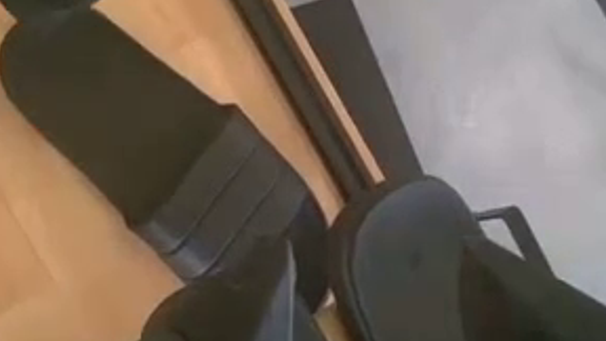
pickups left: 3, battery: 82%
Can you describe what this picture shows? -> A tilted, slightly blurry close view shows a black slide-style sandal on a light wood-look surface, with other dark rounded shapes in front and a pale grey area to the right.
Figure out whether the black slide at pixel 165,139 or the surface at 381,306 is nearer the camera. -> surface at 381,306
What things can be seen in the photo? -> A black slide sandal, a wood-look surface, dark strips with a wooden edge, a grey surface and some dark rounded shapes are in view.
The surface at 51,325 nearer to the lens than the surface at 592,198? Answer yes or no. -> yes
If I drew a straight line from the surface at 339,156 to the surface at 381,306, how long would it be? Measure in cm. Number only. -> 20.3
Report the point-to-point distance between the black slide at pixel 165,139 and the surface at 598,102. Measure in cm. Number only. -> 151.8
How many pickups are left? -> There are 3 pickups left.
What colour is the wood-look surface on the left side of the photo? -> It is a light orange-tan colour.
